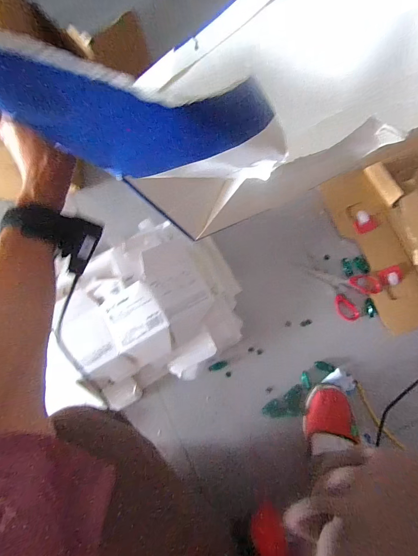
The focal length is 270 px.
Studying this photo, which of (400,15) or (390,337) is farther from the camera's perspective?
(390,337)

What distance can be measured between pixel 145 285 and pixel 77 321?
130 mm

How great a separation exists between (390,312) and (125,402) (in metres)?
0.52

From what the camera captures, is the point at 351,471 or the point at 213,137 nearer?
the point at 213,137

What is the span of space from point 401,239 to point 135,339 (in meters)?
0.51

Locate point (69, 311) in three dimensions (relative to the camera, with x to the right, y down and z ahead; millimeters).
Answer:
(-232, 57, 472)

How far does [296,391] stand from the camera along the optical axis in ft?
1.59

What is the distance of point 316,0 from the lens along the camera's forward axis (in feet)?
0.97

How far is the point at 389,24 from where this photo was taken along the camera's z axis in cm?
28.7

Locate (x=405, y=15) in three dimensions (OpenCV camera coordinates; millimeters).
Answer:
(215, -287, 283)

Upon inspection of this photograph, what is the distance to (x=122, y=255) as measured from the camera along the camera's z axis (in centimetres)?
51.6

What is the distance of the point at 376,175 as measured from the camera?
1.625 feet

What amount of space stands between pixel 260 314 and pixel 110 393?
0.31 m

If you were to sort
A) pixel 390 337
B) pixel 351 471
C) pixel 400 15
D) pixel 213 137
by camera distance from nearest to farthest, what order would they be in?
pixel 213 137, pixel 400 15, pixel 351 471, pixel 390 337

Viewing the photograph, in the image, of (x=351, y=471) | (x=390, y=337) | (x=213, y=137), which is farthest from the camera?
(x=390, y=337)

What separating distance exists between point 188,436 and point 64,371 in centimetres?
25.1

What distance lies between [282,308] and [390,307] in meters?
0.20

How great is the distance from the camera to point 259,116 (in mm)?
177

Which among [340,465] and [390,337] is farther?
[390,337]

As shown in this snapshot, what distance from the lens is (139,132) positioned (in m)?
0.18

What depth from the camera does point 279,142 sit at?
7.56 inches

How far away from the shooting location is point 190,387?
1.698 ft

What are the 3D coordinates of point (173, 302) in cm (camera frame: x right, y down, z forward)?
(-5.9, 4.2, 46.4)
